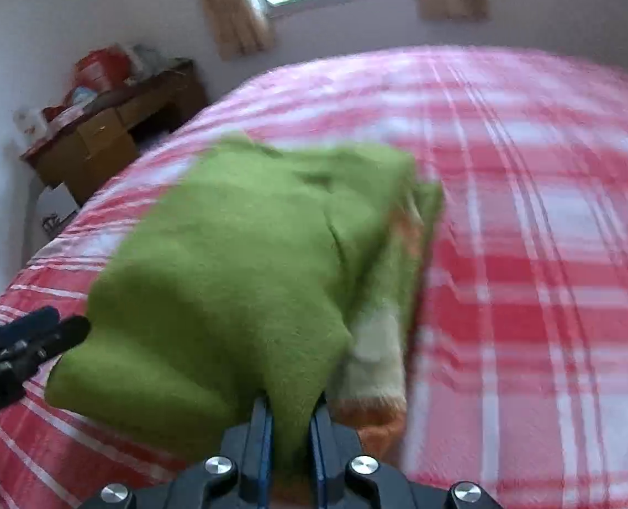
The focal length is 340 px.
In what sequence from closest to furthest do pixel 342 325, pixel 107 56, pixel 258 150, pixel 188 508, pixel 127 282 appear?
pixel 188 508, pixel 342 325, pixel 127 282, pixel 258 150, pixel 107 56

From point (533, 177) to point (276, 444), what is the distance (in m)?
0.29

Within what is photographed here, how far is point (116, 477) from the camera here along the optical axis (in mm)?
130

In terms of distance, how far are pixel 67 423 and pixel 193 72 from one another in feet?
7.88

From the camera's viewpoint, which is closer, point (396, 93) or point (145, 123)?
point (396, 93)

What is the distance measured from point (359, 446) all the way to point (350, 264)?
86mm

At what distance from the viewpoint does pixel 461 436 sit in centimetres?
11.7

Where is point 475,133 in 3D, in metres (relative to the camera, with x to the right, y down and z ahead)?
(0.185, -0.146, 0.344)

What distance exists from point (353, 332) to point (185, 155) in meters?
0.50

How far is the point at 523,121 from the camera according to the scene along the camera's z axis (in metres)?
0.35

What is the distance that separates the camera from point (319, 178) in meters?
0.23

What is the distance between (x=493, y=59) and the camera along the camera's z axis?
2.503ft

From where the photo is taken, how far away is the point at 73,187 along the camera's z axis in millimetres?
1499

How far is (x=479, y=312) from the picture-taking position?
6.51 inches

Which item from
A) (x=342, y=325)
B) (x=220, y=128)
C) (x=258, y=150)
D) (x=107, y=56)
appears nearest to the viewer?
(x=342, y=325)

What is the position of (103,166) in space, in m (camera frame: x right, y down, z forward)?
(-1.036, -0.490, 1.437)

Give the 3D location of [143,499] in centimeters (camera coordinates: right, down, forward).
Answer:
(-4.0, 5.7, 5.7)

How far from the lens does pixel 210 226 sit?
0.579 feet

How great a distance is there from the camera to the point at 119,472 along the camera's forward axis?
132 mm

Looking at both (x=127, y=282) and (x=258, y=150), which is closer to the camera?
(x=127, y=282)

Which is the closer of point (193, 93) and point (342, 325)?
point (342, 325)

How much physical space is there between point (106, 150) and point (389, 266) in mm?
1766

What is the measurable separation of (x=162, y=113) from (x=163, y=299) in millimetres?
2212
